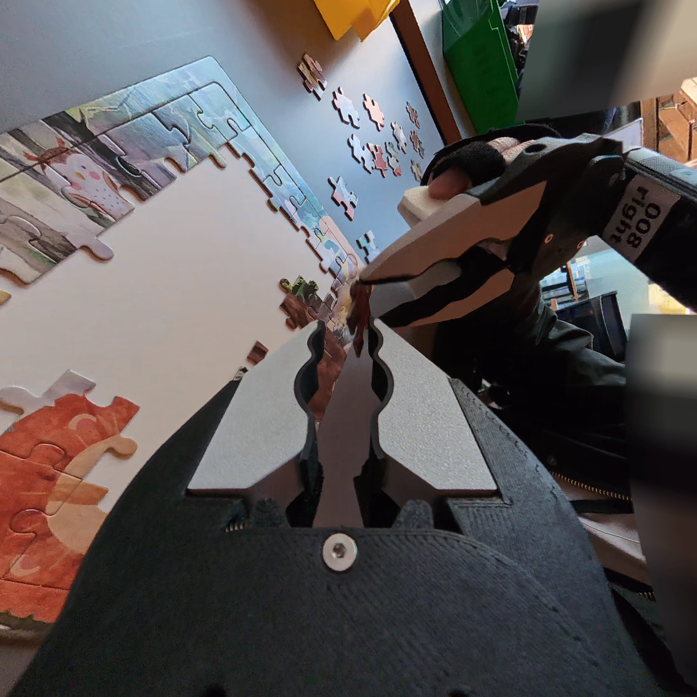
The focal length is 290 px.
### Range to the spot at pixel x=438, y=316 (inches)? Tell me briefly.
Looks like 7.1 inches.

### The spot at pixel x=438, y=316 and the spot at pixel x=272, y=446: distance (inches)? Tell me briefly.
Estimated: 5.4 inches.

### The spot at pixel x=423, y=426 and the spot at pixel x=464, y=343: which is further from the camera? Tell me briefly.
Probably the spot at pixel x=464, y=343.

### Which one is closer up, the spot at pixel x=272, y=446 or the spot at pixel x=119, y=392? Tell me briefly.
It looks like the spot at pixel x=272, y=446 is nearer.

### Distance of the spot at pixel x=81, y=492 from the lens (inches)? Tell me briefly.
Depth: 4.8 inches.

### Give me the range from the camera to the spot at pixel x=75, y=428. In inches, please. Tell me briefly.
It's roughly 4.8 inches from the lens.

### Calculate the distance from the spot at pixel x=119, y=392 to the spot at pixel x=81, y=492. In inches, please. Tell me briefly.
About 1.7 inches apart.

